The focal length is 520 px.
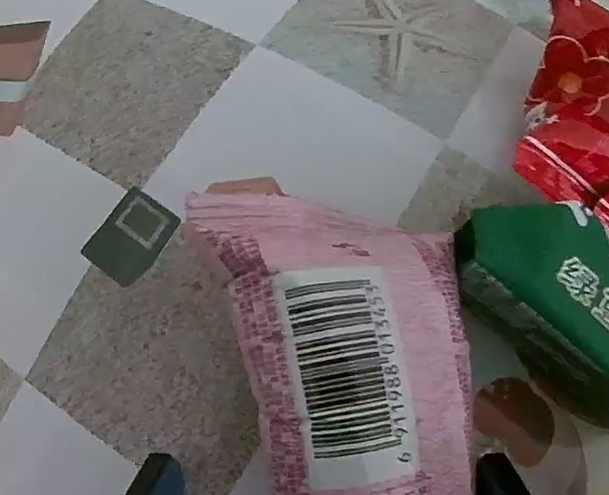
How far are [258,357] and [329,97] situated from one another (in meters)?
0.088

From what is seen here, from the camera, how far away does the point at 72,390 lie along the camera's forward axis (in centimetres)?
12.8

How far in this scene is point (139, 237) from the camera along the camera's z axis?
5.51 inches

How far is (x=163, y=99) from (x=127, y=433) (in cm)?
9.8

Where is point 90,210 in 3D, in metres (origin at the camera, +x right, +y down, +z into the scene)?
(-0.062, -0.012, 0.143)

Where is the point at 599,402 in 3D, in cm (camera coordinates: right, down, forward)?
(7.3, 3.6, 11.0)

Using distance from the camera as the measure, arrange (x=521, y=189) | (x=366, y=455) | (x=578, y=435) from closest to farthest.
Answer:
(x=366, y=455) < (x=578, y=435) < (x=521, y=189)

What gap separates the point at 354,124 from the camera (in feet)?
0.490

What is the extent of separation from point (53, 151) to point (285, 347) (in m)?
0.105

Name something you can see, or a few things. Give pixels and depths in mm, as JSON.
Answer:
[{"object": "pink packet", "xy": [358, 424], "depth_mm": 90}]

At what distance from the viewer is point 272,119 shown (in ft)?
0.492

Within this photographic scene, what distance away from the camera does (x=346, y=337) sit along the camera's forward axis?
0.308ft

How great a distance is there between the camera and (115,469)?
0.122 metres

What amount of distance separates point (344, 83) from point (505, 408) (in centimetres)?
10.4

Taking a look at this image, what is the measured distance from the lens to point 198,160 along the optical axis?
146 millimetres

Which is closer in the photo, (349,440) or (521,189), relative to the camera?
(349,440)

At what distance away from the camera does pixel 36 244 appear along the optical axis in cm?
14.0

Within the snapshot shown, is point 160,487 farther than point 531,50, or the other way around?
point 531,50
